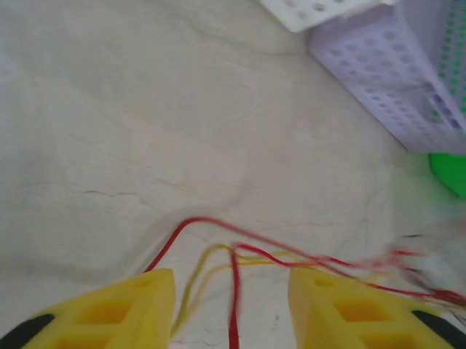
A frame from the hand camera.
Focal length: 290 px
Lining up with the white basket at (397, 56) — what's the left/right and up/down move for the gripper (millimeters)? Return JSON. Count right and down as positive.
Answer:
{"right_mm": 129, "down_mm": -59}
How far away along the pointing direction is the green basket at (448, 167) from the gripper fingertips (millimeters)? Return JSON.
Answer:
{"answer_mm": 294}
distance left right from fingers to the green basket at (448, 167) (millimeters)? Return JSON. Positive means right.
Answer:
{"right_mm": 310}
